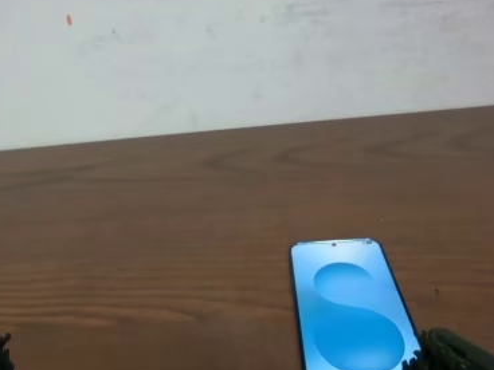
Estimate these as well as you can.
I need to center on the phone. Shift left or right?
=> Right.
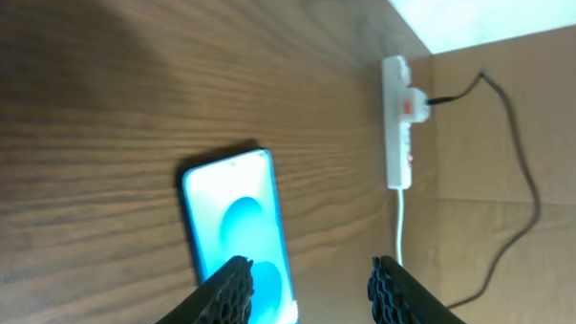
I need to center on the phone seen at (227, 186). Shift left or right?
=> Left.
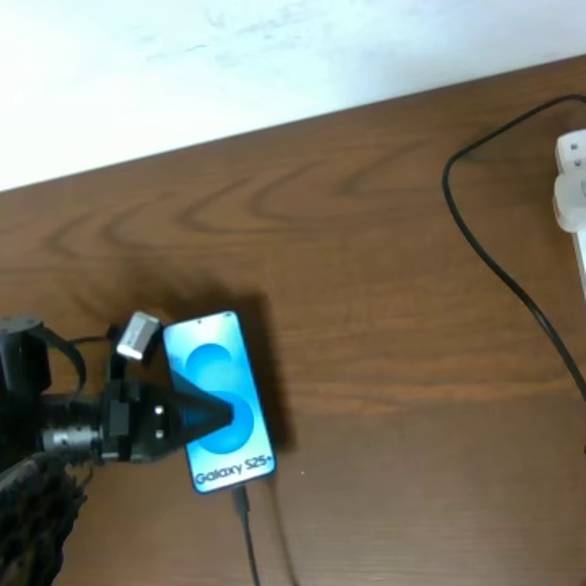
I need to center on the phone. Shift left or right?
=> Left.
